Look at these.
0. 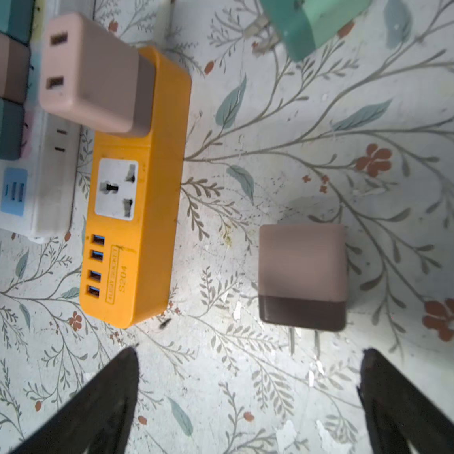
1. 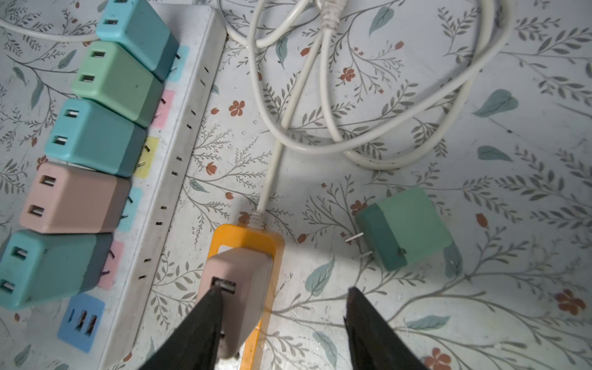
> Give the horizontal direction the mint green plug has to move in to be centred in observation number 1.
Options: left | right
right
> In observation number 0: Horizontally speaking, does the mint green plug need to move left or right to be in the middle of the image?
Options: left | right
left
